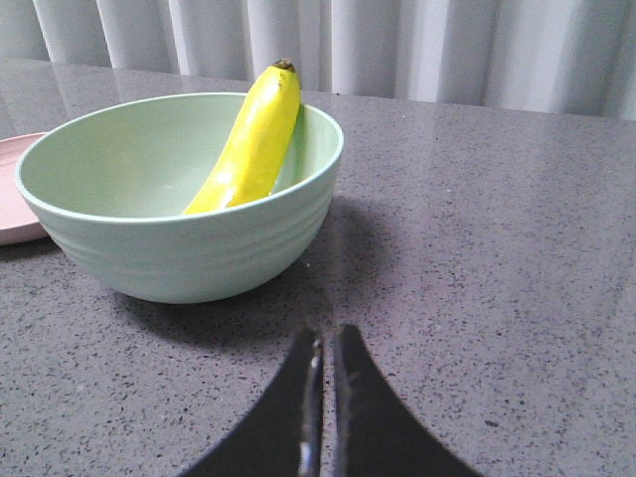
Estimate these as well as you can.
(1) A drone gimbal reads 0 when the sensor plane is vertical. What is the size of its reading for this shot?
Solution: 33 deg
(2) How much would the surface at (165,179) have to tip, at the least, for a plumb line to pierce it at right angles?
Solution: 59 deg
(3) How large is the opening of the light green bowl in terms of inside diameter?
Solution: 187 millimetres
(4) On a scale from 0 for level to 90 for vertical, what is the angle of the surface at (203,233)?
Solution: 82 deg
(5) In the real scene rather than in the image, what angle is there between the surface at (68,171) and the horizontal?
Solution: 71 deg
